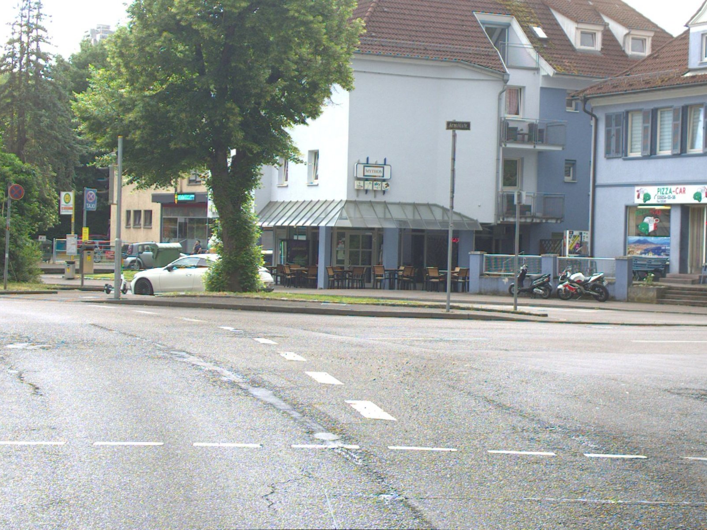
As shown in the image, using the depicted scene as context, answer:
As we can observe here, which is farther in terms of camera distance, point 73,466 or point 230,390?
point 230,390

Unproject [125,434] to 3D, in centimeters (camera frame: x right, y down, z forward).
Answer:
(-172, 127, 1137)

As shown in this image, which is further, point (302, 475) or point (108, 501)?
point (302, 475)

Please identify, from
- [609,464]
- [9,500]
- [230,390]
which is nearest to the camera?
[9,500]

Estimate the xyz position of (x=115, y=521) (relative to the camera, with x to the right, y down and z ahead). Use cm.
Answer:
(-125, 134, 794)

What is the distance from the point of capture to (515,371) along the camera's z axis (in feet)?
60.9

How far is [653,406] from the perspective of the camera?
15.1 metres

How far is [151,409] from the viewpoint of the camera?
13.0m

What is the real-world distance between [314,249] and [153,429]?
2047 inches

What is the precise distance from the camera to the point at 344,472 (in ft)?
32.2

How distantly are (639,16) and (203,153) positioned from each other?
3185 cm

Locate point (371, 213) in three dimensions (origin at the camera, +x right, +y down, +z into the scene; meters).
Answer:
(0.69, -1.92, 56.81)

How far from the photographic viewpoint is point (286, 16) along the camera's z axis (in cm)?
3491

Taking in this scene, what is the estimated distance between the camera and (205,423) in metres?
12.2

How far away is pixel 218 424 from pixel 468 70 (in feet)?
156

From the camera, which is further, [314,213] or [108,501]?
[314,213]

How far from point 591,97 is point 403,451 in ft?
149

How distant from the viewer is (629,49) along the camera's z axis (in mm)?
63583

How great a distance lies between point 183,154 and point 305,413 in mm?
25919

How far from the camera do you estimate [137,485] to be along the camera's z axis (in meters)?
9.16

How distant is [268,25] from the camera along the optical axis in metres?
34.6

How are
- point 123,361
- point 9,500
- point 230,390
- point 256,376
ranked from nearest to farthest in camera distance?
point 9,500, point 230,390, point 256,376, point 123,361

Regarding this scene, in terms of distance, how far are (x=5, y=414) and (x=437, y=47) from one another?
47.0 metres
